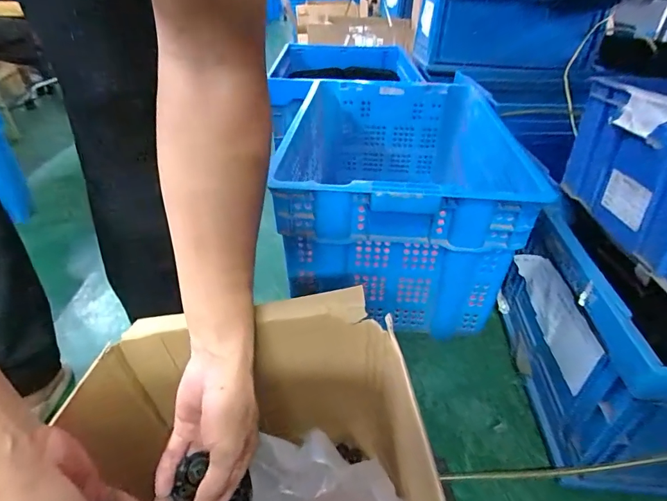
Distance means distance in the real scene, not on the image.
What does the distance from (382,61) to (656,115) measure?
3.802ft

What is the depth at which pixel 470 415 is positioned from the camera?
23.11 inches

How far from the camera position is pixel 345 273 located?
0.648 m

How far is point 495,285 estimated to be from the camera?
0.646 metres

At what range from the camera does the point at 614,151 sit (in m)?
0.521

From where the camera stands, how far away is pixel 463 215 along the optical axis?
0.568m

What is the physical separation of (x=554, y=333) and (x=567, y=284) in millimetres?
84

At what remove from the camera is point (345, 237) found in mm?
609

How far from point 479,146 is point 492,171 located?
94 millimetres

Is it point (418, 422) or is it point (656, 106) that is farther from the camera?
point (656, 106)

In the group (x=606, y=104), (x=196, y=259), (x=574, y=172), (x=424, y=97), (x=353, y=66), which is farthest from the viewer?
(x=353, y=66)

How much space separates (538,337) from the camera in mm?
616

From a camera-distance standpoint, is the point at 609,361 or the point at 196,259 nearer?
the point at 196,259

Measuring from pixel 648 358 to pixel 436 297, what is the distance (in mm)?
332

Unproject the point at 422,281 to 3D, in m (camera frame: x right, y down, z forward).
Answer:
(0.150, 0.053, 0.659)

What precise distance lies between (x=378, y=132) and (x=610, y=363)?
81.0cm

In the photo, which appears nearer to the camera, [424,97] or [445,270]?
[445,270]

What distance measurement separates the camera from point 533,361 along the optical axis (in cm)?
61.7

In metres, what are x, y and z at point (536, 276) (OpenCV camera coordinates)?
(0.334, 0.043, 0.639)

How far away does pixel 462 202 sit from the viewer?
556 millimetres

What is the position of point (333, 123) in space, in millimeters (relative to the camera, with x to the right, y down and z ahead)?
(-1, -344, 1055)

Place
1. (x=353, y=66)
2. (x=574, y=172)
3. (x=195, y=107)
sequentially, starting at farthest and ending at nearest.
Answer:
(x=353, y=66)
(x=574, y=172)
(x=195, y=107)

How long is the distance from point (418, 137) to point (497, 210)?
0.569m
